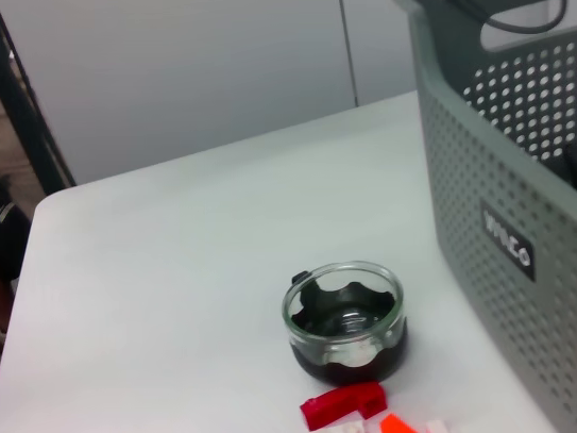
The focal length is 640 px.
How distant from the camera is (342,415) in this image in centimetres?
37.8

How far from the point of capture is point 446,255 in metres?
0.456

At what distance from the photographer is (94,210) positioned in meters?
0.662

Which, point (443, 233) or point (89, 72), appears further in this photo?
point (89, 72)

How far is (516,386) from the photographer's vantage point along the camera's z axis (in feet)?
1.217

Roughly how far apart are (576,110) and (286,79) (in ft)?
1.313

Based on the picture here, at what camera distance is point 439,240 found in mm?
469

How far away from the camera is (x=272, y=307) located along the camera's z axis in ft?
1.557

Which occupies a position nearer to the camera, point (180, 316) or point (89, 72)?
point (180, 316)

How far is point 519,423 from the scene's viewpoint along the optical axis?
35.1 cm

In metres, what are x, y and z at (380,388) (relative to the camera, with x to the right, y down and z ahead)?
(0.054, 0.101, 0.375)

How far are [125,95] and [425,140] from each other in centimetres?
48.4

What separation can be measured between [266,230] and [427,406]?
0.775ft

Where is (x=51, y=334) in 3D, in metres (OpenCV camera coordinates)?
(-0.182, 0.091, 0.504)

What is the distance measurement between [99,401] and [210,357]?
3.04 inches

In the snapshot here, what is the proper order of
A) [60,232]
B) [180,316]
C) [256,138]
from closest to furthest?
[180,316]
[60,232]
[256,138]

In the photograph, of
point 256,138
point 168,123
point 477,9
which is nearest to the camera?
point 477,9

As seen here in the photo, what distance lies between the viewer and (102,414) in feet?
1.388

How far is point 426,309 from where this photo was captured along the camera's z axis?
0.439 meters

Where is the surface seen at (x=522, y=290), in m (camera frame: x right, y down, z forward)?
(0.116, 0.037, 0.317)

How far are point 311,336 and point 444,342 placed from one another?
0.097 meters

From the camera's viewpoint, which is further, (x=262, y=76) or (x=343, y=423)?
(x=262, y=76)

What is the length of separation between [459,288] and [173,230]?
27.1cm
